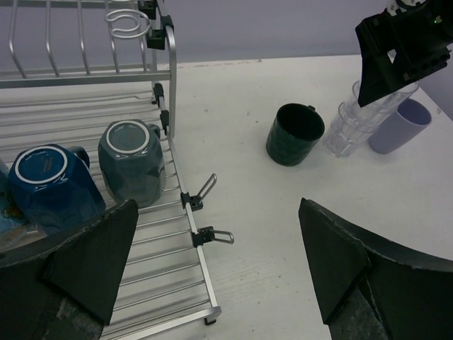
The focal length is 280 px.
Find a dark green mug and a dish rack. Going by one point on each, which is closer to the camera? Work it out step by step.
Dark green mug: at (298, 127), depth ≈ 53.8 cm
Dish rack: at (165, 293), depth ≈ 36.7 cm
Compare the depths: 36.7 < 53.8
Closer: dish rack
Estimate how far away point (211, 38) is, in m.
0.662
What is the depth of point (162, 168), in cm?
36.0
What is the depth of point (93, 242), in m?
0.102
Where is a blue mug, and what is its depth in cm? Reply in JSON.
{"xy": [54, 189], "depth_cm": 26.8}
